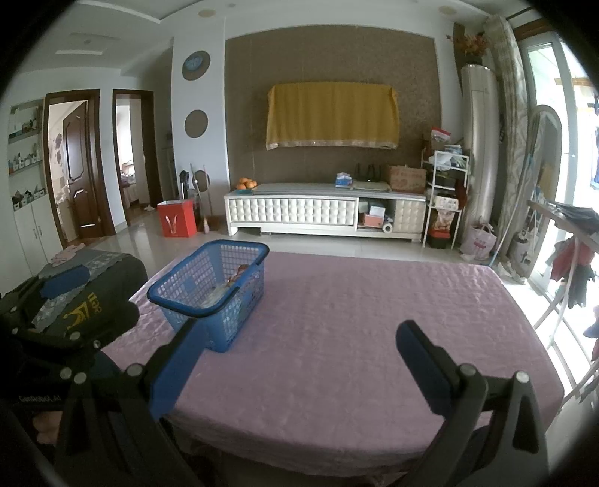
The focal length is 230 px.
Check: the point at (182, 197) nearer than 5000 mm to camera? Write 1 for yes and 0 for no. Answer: 1
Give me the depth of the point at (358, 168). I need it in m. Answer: ~1.889 m
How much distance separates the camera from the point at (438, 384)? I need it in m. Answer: ~0.067 m
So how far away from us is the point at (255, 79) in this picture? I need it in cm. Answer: ~163.5 cm
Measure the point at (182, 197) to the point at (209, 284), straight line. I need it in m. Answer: ~1.988 m
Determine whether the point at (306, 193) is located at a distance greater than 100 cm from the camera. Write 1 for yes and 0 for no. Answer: 1
